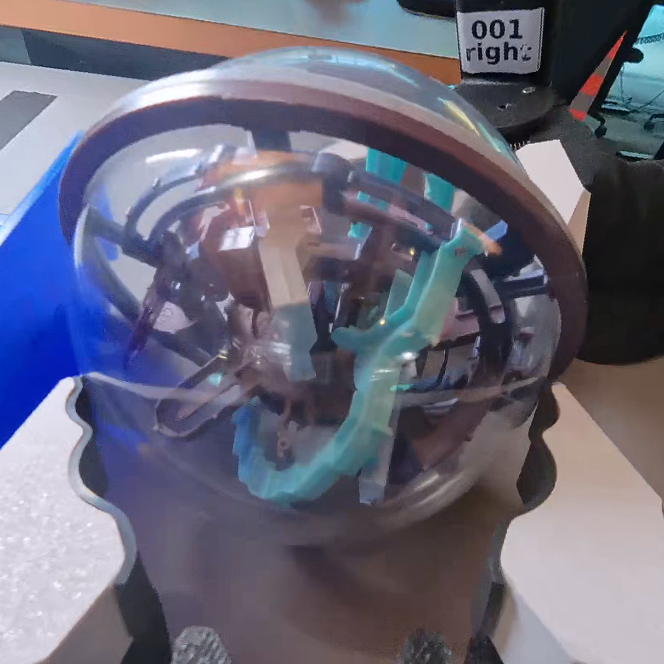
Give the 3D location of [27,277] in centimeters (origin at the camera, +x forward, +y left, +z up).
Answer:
(16.3, 11.2, 1.8)

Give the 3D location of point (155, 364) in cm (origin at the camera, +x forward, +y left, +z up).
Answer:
(11.2, 4.6, -0.9)

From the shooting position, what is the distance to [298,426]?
0.361ft

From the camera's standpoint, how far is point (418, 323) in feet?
0.334

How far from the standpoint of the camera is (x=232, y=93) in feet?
0.289

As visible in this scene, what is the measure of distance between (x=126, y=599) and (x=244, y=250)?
2.82 inches

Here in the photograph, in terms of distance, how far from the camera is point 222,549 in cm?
17.2

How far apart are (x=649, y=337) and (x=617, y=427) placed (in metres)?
0.090

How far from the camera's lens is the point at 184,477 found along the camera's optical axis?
0.122 m

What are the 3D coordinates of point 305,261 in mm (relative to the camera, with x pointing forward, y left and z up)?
(102, 6, 14)

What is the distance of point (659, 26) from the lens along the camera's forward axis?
14.847 feet

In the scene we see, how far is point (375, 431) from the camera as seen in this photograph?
0.107 m

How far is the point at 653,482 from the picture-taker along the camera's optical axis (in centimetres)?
23.4

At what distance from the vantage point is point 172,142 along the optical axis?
96 millimetres
